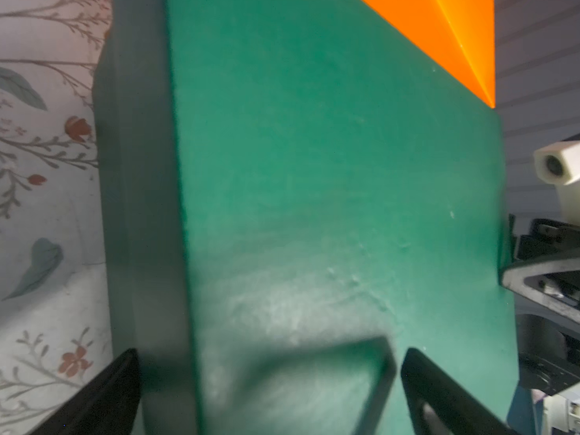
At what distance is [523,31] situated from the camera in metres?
0.534

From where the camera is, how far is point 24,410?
11.2 centimetres

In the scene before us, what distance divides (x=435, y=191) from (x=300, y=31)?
0.099 m

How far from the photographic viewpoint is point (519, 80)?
56.0cm

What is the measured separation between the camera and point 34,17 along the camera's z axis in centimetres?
11.7

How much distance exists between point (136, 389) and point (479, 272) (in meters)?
0.203

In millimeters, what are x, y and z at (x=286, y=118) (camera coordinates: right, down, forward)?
(-1, -24, 69)

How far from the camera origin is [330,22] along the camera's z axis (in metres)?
0.084

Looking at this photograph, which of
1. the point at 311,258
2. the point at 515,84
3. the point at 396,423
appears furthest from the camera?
the point at 515,84

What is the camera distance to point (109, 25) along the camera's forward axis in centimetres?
13.9

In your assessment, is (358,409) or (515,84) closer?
(358,409)

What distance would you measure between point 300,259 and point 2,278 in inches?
5.34

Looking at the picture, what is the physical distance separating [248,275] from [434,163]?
0.118 meters

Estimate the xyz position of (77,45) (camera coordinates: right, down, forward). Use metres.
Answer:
(-0.111, -0.084, 0.128)

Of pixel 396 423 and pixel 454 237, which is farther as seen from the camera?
pixel 454 237

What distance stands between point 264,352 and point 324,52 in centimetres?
8.2

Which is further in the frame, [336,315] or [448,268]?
[448,268]

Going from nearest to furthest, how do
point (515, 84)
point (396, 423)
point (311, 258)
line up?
point (311, 258)
point (396, 423)
point (515, 84)

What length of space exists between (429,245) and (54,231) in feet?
0.588

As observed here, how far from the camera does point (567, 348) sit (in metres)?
0.392

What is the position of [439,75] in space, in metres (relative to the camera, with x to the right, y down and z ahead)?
(0.081, -0.073, 0.150)

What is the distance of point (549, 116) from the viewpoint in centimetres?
54.6

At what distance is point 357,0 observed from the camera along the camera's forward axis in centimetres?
9.7
